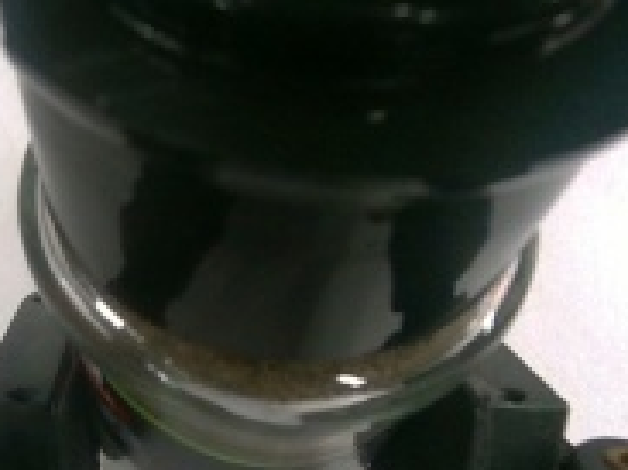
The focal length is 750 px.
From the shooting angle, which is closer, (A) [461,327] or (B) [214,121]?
(B) [214,121]

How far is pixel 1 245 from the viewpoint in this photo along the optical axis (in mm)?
143

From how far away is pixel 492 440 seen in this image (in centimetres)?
7.4

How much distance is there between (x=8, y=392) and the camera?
69mm

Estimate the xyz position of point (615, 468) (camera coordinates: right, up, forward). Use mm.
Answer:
(26, -21, 71)

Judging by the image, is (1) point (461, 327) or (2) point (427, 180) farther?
(1) point (461, 327)

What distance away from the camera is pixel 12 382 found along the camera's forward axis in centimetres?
7.0

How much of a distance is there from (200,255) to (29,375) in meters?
0.04

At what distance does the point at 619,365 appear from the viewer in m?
0.15

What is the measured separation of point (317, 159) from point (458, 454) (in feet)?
0.15

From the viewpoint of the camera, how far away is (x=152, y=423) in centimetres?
6.3

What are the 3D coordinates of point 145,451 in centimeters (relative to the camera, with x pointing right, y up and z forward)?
(-1.6, -2.1, 7.0)

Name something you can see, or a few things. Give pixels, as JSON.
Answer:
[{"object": "small round glass jar", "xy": [265, 403]}]

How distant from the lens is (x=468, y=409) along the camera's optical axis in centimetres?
7.6

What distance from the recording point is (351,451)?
0.07 meters

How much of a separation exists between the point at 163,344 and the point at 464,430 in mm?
34
